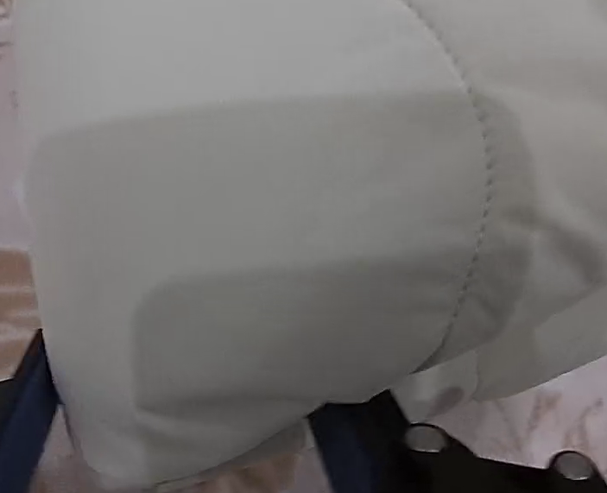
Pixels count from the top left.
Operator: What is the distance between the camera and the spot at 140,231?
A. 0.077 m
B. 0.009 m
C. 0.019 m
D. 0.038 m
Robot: A
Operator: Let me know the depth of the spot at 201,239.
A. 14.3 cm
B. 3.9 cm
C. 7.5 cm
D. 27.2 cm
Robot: C
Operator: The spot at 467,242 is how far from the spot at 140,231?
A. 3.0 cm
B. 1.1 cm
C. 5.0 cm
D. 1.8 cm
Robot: C
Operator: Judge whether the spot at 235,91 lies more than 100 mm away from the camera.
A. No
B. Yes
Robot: A
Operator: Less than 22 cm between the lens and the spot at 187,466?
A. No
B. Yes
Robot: B
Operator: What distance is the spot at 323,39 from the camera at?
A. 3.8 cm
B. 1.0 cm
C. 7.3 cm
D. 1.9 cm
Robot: C
